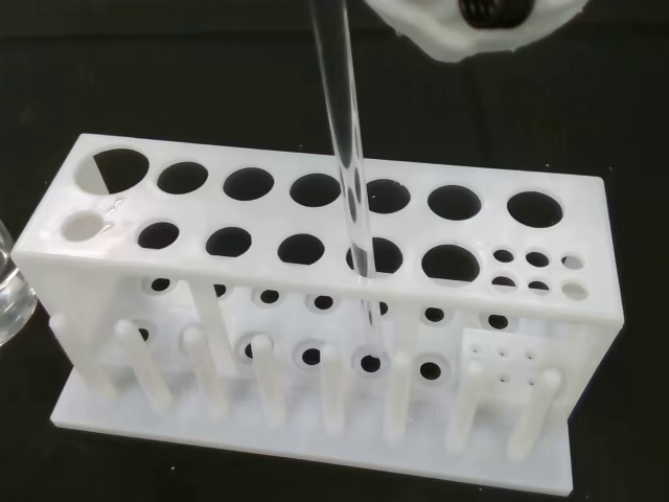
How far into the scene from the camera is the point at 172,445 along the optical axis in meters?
0.290

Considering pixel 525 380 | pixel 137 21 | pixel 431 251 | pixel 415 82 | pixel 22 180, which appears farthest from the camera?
pixel 137 21

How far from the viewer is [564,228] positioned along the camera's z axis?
24.8 cm

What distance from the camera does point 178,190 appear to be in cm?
28.1

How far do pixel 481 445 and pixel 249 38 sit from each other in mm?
348

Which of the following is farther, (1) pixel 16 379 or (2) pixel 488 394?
(1) pixel 16 379

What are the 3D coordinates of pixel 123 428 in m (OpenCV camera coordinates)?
(-0.096, 0.080, 0.290)

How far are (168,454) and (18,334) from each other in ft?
0.353

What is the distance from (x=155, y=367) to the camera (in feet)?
0.890

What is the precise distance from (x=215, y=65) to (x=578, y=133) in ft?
0.845

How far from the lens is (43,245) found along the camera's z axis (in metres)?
0.249

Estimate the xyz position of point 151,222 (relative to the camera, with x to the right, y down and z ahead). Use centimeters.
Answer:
(-7.5, -1.2, 25.6)

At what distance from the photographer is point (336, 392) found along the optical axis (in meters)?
0.260

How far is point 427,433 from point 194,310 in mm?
132

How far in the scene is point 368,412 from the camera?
0.961 ft

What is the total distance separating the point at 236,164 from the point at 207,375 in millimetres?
91

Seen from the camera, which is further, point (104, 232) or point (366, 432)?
point (366, 432)

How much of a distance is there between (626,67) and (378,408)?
322mm

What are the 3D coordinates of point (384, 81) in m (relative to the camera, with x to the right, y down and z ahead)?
(0.033, -0.122, 0.455)

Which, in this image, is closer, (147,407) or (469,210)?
(469,210)

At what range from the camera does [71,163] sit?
279mm

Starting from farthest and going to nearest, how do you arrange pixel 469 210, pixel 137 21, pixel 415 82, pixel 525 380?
pixel 137 21, pixel 415 82, pixel 525 380, pixel 469 210

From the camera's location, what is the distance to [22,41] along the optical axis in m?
0.492
